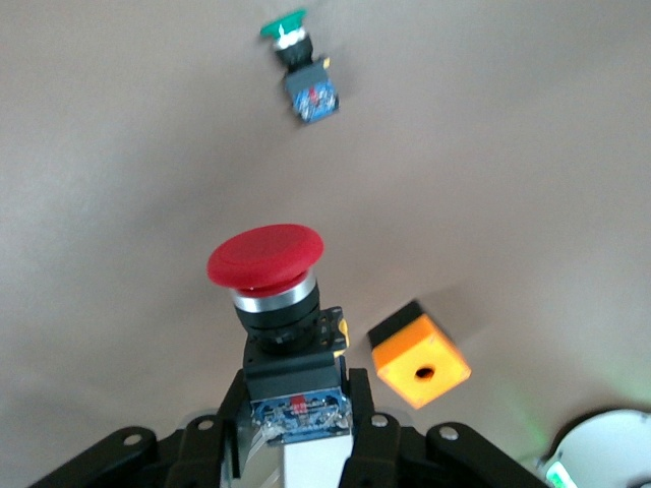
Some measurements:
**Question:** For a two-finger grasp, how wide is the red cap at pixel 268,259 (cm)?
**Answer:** 3.9

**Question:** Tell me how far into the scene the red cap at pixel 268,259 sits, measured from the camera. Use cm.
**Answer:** 12.7

